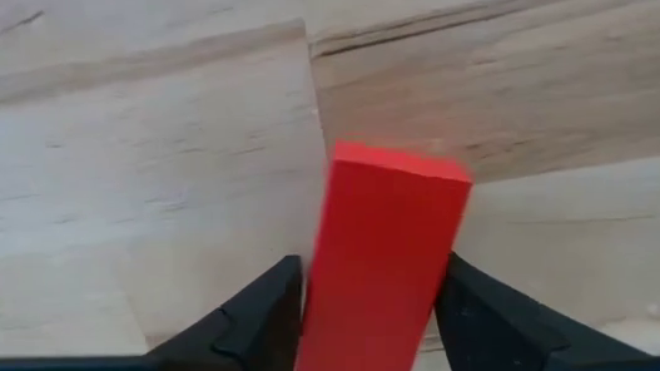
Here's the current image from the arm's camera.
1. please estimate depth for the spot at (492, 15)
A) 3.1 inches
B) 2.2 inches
A) 3.1 inches
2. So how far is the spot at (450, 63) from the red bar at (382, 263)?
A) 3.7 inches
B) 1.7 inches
B) 1.7 inches
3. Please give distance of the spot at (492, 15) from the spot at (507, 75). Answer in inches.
0.5 inches
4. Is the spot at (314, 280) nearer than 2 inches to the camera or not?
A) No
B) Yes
A) No
